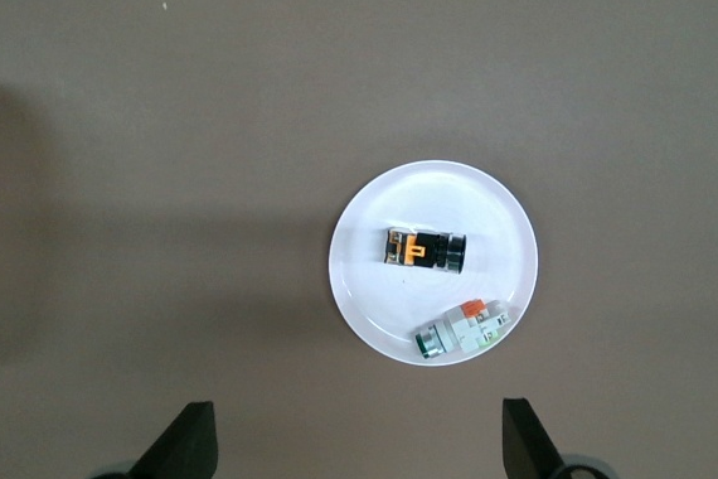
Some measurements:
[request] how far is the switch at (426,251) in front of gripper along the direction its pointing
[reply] About 24.9cm.
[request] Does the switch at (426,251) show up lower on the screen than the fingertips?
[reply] No.
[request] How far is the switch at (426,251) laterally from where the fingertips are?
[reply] Something like 4.3cm to the right.
